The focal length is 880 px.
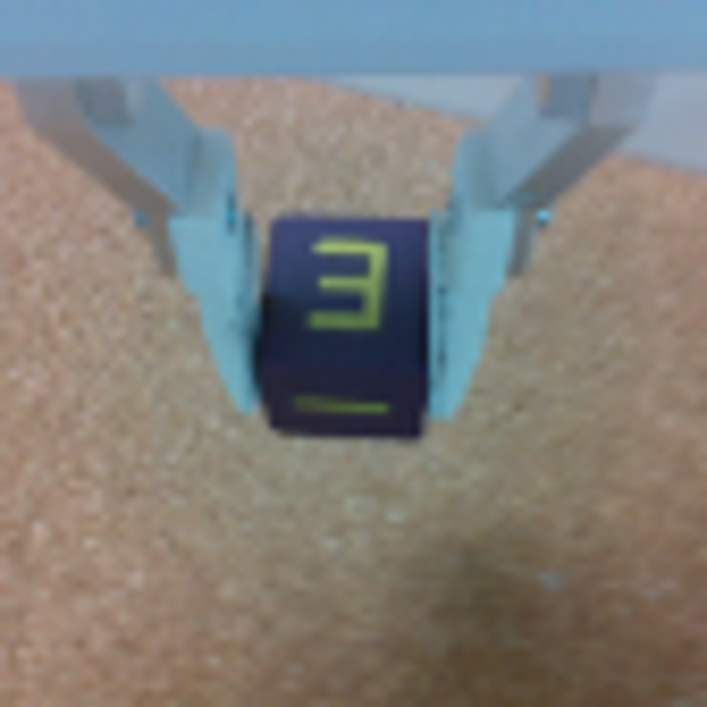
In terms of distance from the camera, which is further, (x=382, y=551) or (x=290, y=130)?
(x=290, y=130)

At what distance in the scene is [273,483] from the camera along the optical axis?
1.039 ft

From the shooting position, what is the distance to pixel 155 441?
32.5 centimetres

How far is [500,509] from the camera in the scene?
12.34 inches

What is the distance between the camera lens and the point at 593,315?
0.362 metres

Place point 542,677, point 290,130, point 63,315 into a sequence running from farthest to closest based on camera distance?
point 290,130 → point 63,315 → point 542,677

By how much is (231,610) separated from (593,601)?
0.120 meters

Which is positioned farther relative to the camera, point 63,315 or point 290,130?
point 290,130

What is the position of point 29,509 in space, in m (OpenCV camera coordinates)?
(-0.116, 0.054, 0.310)

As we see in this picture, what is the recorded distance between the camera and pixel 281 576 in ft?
0.979

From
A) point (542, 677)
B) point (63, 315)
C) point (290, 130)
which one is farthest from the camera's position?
point (290, 130)

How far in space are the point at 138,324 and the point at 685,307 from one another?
0.223m

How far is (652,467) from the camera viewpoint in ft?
1.066

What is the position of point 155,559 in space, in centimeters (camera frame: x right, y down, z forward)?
(-7.0, 7.0, 30.1)

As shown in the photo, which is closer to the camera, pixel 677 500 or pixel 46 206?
pixel 677 500

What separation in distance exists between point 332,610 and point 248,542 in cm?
3.7

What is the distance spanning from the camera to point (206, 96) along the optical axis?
0.427m

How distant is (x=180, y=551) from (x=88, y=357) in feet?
0.295

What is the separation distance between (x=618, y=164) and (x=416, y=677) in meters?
0.252

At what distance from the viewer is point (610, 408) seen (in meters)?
0.338

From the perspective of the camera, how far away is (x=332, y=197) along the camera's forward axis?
392mm

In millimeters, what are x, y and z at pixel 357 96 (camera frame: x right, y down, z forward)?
(-2, -124, 427)

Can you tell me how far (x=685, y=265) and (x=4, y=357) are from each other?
0.282 metres
